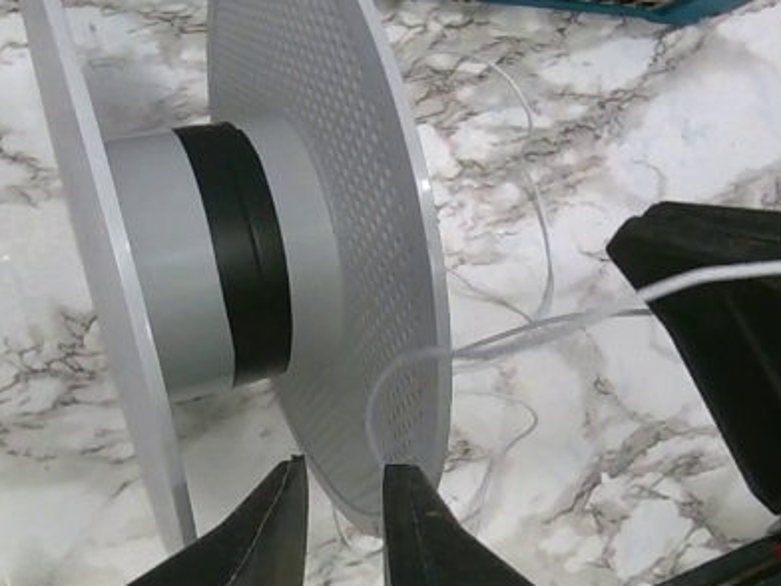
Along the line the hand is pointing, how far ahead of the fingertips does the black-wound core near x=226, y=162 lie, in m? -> Roughly 0.103m ahead of the tips.
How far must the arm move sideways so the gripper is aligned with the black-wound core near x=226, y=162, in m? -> 0.037m to the left, roughly.
